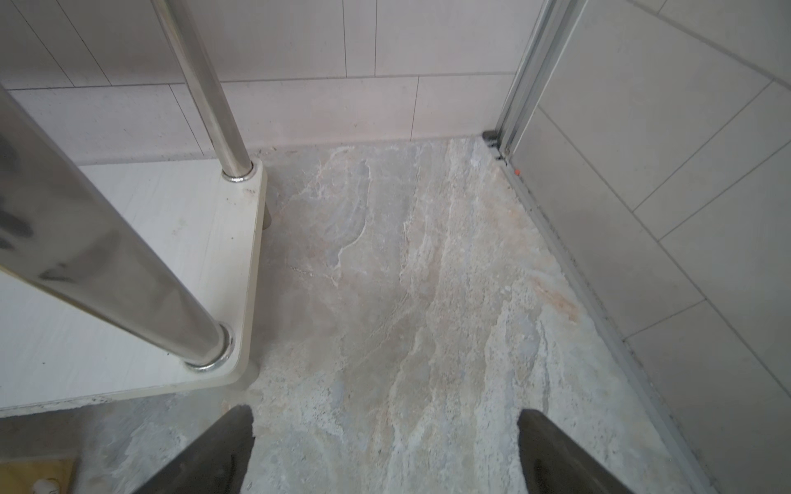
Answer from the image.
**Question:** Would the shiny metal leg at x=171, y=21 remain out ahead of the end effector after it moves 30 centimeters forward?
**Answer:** nope

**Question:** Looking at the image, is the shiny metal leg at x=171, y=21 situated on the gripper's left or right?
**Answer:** That's left.

